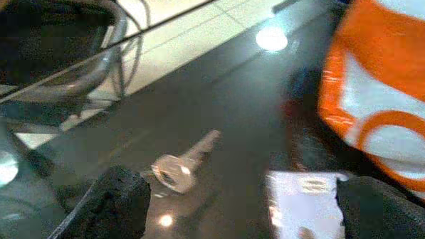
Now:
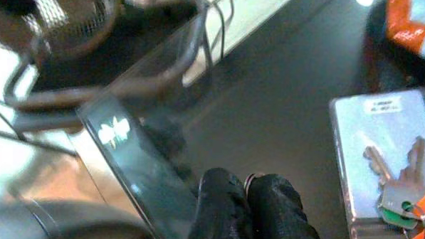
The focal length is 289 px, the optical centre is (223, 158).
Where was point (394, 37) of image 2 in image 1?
[325, 118]
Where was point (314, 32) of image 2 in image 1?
[254, 93]
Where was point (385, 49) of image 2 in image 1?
[316, 127]
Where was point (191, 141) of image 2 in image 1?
hidden
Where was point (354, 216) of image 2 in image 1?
out of view
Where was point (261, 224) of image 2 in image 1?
on the gripper
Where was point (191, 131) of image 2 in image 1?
hidden
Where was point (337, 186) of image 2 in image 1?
out of view
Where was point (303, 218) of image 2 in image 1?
on the gripper
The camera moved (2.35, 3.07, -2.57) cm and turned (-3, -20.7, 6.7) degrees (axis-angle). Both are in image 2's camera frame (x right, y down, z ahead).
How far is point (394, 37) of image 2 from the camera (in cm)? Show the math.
Same point in image 1: (325, 118)
Lens distortion: small
Corrected for the turn = (325, 118) rotated by (3, 20.7, -6.7) degrees = (460, 70)
Shift in x = 460 - 394 = 66 px
Pixels from centre = 460 - 223 = 237 px
Depth = (focal length * move right - pixels from centre * move ahead) / shift = (289 * 2.35 - 237 * (-2.57)) / 66 = (679.15 - (-609.09)) / 66 = 1288.24 / 66 = 19.5 cm
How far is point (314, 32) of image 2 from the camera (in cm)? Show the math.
Same point in image 1: (254, 93)
Lens distortion: small
Corrected for the turn = (254, 93) rotated by (3, 20.7, -6.7) degrees = (360, 58)
Shift in x = 360 - 314 = 46 px
Pixels from centre = 360 - 223 = 137 px
Depth = (focal length * move right - pixels from centre * move ahead) / shift = (289 * 2.35 - 137 * (-2.57)) / 46 = (679.15 - (-352.09)) / 46 = 1031.24 / 46 = 22.4 cm
